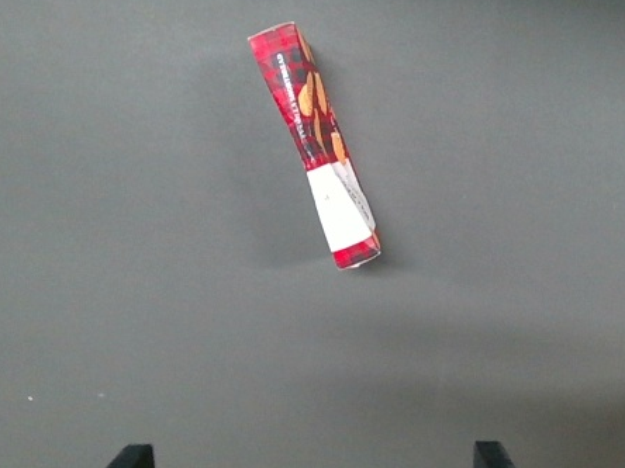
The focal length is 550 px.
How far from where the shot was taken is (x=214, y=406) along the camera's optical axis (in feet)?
1.996

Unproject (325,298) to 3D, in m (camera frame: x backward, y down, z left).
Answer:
(-0.585, 0.070, -0.015)

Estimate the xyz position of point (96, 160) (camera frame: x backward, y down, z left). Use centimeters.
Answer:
(-58.9, -7.5, 22.3)

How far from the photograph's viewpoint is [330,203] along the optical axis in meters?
0.468

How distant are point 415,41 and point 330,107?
11.0 cm

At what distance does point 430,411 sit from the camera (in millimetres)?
588

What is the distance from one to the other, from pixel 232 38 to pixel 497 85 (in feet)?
0.883

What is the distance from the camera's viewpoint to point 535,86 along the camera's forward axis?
545 millimetres

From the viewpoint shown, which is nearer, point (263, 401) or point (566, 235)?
point (566, 235)

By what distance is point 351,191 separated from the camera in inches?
19.47

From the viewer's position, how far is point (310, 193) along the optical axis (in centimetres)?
57.6

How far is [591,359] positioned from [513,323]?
9.7cm

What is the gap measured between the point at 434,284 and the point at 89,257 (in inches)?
14.59

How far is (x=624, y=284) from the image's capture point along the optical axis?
1.826 feet

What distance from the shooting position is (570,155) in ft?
1.801

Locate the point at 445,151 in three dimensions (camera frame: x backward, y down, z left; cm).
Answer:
(-56.0, -8.5, -13.7)

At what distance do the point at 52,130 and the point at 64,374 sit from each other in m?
0.266

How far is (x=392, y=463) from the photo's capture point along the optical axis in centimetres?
59.9

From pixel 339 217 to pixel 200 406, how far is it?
0.959ft

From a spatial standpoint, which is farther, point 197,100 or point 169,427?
point 169,427
